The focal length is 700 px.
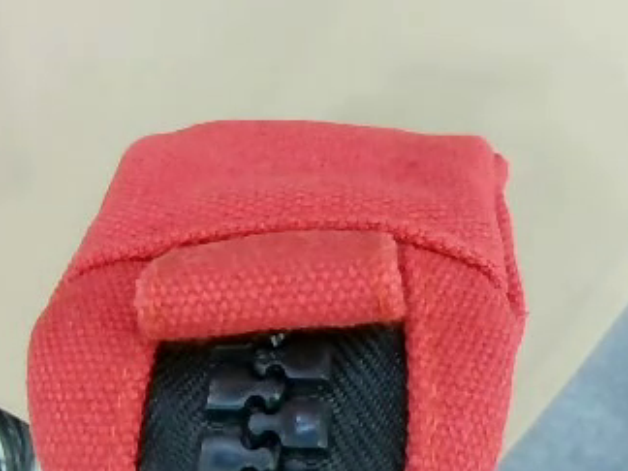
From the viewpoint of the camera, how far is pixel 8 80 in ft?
1.21

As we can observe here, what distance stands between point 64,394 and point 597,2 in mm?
396

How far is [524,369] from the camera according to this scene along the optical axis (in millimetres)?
443

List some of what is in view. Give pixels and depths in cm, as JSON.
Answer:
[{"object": "red pouch", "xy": [278, 365], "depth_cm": 7.0}]

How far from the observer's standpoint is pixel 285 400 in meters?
0.07

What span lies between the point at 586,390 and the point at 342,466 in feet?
5.20

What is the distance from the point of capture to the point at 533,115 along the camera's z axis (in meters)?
0.40

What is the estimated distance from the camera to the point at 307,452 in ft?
0.22

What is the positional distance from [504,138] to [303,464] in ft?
1.18

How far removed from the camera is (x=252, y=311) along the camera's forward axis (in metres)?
0.07

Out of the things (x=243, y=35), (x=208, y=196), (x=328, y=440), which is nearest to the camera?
(x=328, y=440)

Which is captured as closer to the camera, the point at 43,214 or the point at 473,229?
the point at 473,229

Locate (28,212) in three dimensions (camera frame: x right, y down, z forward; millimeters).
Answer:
(-167, -16, 390)

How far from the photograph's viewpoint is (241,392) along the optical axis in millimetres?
68

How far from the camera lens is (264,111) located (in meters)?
0.39

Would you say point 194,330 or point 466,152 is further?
point 466,152

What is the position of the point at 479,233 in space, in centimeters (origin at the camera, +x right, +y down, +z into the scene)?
(2.0, 0.0, 8.3)
